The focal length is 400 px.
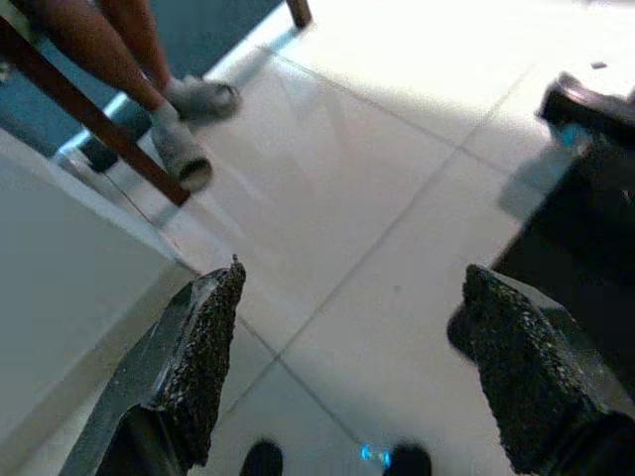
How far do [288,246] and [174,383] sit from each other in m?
0.777

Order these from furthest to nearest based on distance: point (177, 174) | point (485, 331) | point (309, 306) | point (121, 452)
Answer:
point (177, 174)
point (309, 306)
point (485, 331)
point (121, 452)

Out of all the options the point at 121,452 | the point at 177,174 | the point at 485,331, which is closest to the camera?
the point at 121,452

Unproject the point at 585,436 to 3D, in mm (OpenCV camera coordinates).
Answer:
(45, 34, 67)

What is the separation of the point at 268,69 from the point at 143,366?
125.2 cm

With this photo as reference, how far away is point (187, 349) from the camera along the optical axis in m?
0.075

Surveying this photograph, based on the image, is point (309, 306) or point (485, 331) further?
point (309, 306)

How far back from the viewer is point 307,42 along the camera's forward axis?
3.968 ft

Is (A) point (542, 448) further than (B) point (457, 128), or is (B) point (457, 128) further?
(B) point (457, 128)

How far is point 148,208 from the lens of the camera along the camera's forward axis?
3.440 feet

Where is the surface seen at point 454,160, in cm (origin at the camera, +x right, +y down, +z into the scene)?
(28.7, -15.1, 83.8)

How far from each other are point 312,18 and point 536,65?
2.334 ft

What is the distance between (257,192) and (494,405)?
0.871 meters

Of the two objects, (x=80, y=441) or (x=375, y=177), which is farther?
(x=375, y=177)

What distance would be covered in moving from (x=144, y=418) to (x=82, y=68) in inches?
41.19

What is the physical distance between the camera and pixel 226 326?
0.102 metres

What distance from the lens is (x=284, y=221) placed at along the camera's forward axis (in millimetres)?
873

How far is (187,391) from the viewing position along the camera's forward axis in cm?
7.4

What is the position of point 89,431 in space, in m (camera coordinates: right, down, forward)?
(-0.038, 0.033, 0.066)

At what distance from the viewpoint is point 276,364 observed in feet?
2.515

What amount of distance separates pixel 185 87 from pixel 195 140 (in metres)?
0.168

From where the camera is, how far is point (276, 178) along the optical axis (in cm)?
93.7

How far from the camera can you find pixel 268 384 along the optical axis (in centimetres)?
75.5
